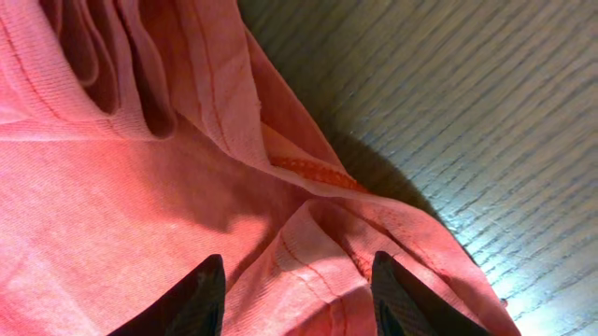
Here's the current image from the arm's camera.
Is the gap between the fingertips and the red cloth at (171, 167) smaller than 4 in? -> yes
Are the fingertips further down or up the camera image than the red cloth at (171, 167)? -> down
